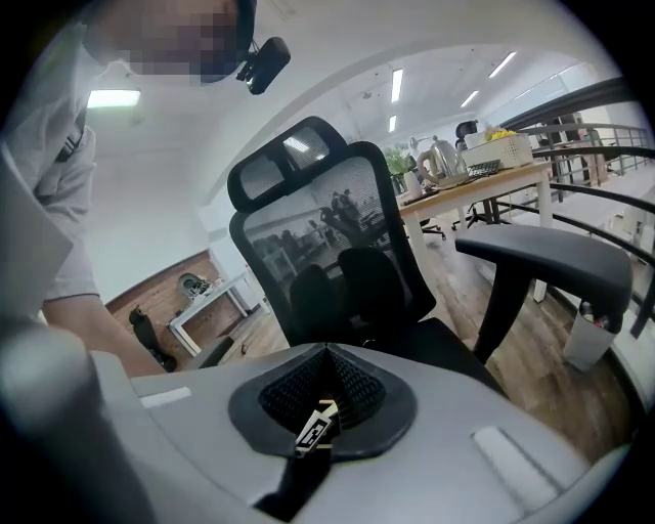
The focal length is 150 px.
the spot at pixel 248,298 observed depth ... 2.59 m.
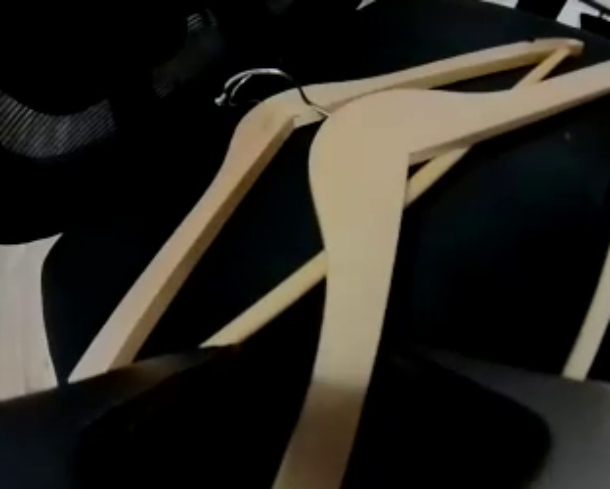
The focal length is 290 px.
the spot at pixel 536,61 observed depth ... 0.16 m.
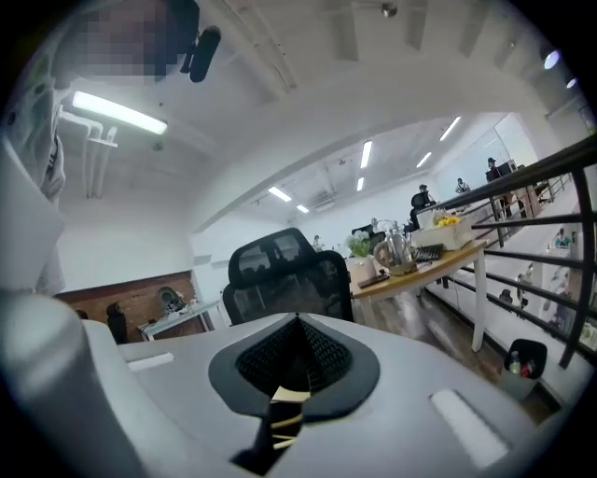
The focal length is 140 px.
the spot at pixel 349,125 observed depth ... 1.39 m.
